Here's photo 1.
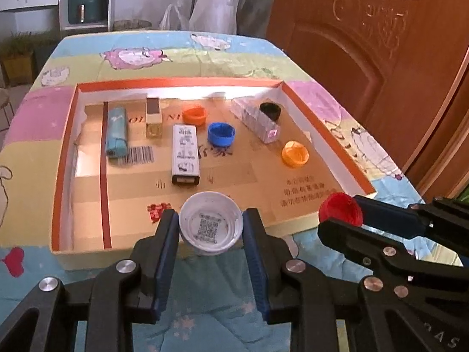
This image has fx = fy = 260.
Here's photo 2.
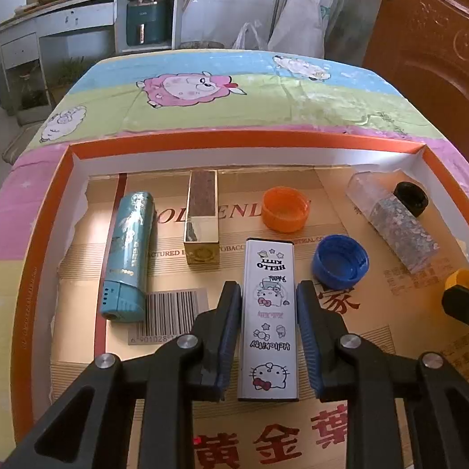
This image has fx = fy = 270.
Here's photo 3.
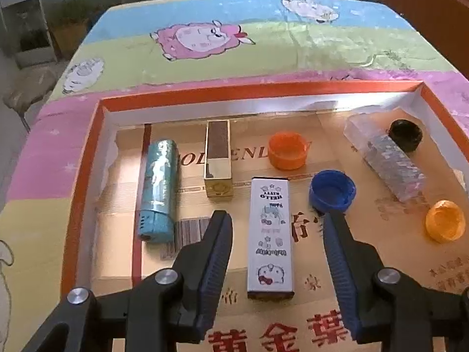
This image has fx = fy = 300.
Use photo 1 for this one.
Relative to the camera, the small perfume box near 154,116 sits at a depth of 282mm.
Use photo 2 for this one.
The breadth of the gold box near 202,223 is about 17mm.
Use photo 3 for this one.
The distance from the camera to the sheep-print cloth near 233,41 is 360mm.
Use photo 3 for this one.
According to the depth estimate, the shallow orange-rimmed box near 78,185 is 159mm from the camera.
